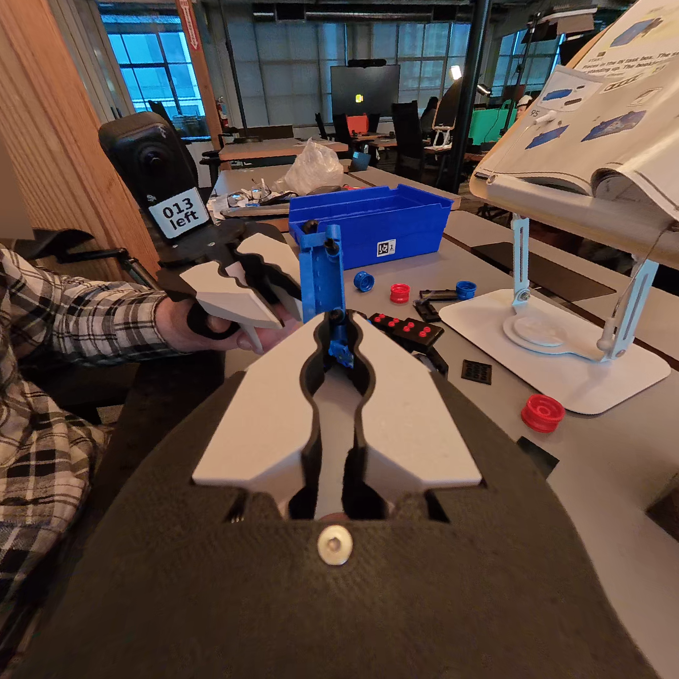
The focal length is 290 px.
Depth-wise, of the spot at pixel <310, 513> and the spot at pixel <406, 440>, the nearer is the spot at pixel <406, 440>.
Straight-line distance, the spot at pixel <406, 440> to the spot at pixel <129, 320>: 14 inches.
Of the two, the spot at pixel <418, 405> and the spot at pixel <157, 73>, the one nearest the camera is the spot at pixel <418, 405>.
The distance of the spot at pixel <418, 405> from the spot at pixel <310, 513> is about 8 inches.
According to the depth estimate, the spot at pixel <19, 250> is 20 inches from the camera.
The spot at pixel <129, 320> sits 12 inches from the camera.
